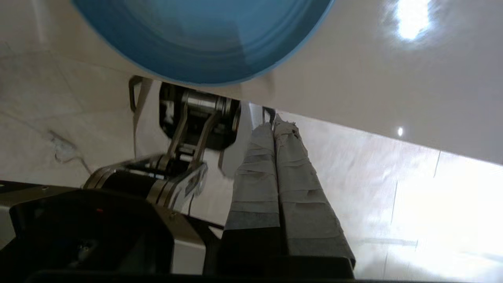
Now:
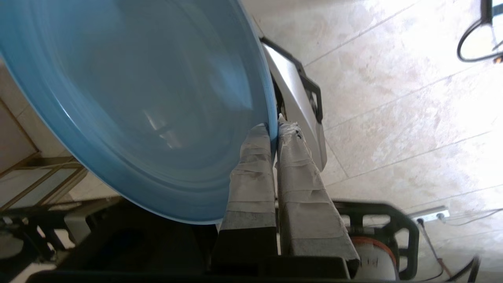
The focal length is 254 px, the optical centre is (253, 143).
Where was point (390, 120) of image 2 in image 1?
[319, 156]
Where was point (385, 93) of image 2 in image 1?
[323, 133]
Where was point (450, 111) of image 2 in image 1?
[363, 163]
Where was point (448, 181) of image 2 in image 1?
[343, 215]
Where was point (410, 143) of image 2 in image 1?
[327, 178]
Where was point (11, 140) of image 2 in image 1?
out of view
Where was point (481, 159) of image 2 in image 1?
[370, 204]
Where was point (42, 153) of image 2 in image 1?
out of view
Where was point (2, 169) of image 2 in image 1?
out of view
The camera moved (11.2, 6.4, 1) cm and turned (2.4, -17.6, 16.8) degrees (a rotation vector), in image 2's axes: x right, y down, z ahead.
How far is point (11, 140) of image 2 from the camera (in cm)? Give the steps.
Same point in image 1: out of view, so can't triangulate
Estimated depth ≈ 155.1 cm
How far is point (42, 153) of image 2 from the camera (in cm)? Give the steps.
Same point in image 1: out of view, so can't triangulate
Estimated depth ≈ 172.2 cm
